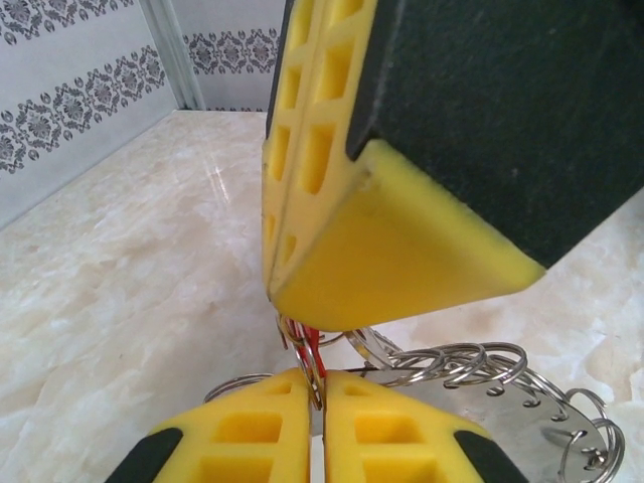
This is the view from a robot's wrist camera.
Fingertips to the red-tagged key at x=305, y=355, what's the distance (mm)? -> 10 millimetres.
